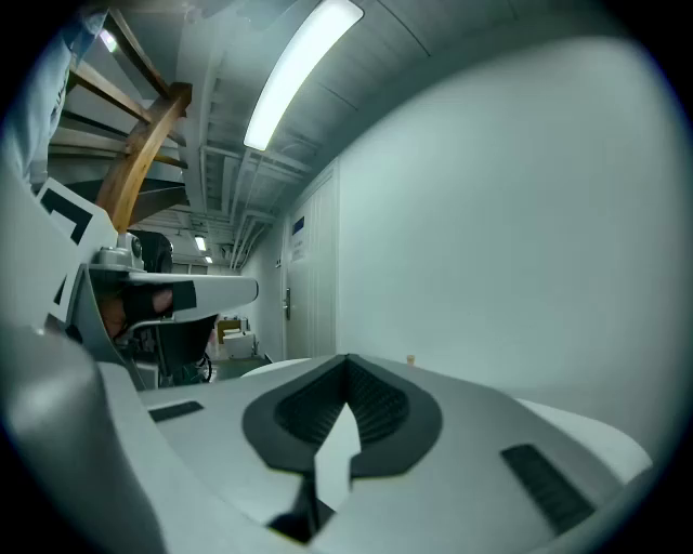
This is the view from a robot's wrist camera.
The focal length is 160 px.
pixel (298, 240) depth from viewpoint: 1103 mm.
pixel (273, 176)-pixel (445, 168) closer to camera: Pixel (445, 168).
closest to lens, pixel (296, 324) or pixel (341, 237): Pixel (341, 237).
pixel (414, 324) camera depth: 489 mm.
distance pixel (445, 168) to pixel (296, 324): 1133 mm.
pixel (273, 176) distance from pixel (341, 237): 905 mm.
